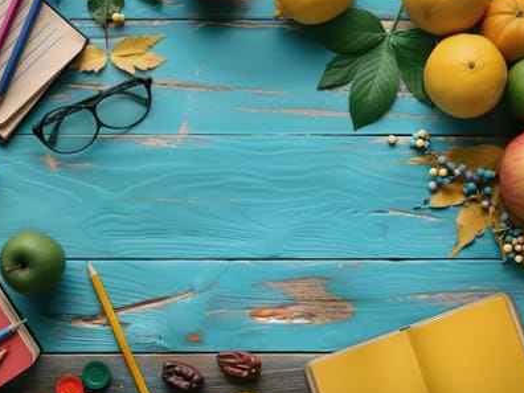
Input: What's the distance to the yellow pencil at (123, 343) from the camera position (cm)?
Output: Approx. 124.8 centimetres.
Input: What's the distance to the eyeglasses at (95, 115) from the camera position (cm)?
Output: Approx. 126.1 centimetres.
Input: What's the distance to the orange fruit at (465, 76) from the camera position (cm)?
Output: Approx. 119.3 centimetres.
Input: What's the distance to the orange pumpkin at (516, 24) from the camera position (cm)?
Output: Approx. 121.5 centimetres.
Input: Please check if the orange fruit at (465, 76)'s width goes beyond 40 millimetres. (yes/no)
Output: Yes.
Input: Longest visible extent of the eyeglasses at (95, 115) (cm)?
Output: Approx. 12.7 centimetres.
